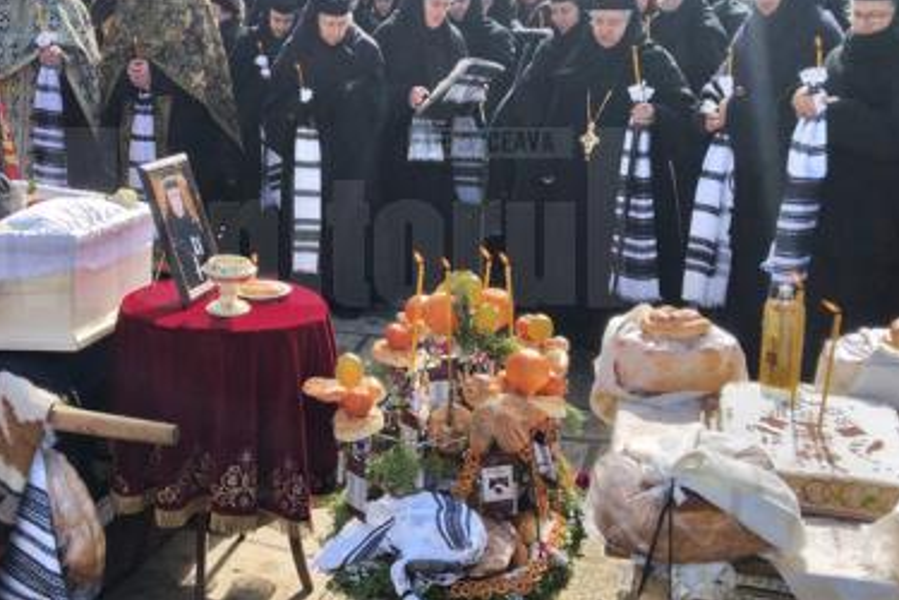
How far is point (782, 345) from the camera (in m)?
3.141
